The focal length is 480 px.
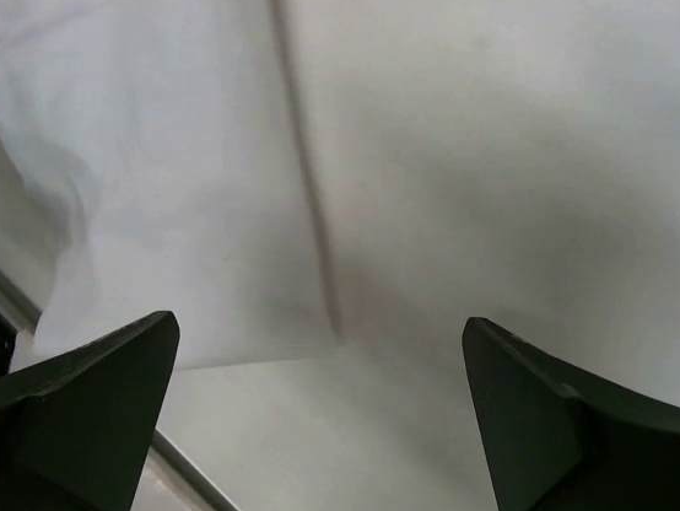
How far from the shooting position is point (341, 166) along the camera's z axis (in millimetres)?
190

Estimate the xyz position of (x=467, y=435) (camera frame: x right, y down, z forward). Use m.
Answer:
(0.056, 0.079, 0.207)

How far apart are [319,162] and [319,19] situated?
5.1 centimetres

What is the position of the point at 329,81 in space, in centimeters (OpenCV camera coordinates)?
(-0.4, -6.4, 18.0)

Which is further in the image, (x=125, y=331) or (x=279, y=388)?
(x=279, y=388)

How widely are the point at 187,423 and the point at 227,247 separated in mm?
139

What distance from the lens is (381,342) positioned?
0.211m

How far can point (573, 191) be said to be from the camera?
0.516 ft

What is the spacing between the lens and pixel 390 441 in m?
0.228

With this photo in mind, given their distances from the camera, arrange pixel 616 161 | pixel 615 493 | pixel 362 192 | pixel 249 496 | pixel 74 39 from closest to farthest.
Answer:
pixel 615 493 → pixel 616 161 → pixel 362 192 → pixel 74 39 → pixel 249 496

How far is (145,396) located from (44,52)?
205 millimetres

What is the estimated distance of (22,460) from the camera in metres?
0.077

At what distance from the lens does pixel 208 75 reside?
202 mm

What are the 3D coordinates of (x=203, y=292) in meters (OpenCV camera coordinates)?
(-0.072, 0.020, 0.251)

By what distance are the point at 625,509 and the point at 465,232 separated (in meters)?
0.120

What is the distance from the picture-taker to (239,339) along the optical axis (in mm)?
251

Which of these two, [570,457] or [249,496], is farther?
[249,496]

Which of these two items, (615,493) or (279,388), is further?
(279,388)

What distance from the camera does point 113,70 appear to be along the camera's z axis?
0.739 feet

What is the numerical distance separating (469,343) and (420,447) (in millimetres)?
99

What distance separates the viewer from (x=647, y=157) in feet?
0.476

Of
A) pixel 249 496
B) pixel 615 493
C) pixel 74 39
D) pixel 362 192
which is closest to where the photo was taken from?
pixel 615 493
